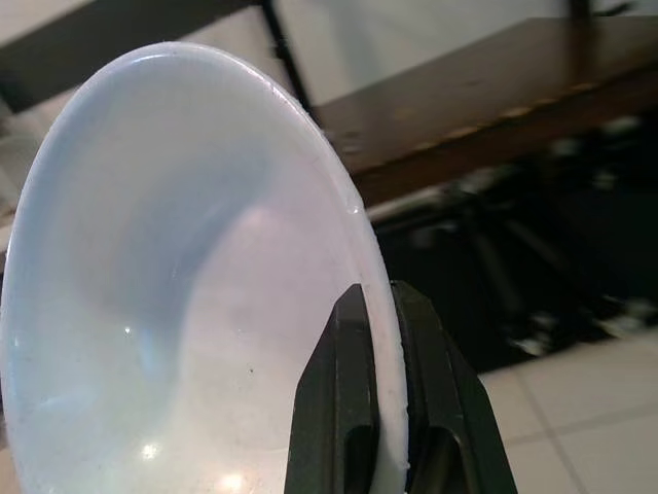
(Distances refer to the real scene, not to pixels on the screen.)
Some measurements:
Point (257, 316) lies at a distance from point (366, 389) of about 70 mm.
The direct distance between point (515, 340) and point (504, 337) works out to 28 mm.
From where the picture was taken, point (539, 312) is about 940 mm away.
The estimated depth of point (85, 176) from the camera is 139 mm.
From the camera's viewpoint, the closer of point (366, 389) and point (515, 340) is point (366, 389).
Comparing how far point (257, 316) and point (504, 337) are from the camera, the nearer is point (257, 316).
Point (24, 352) appears at a camera distance of 152 mm.
A straight line from point (539, 312) to point (85, 176) would be 992 mm long.
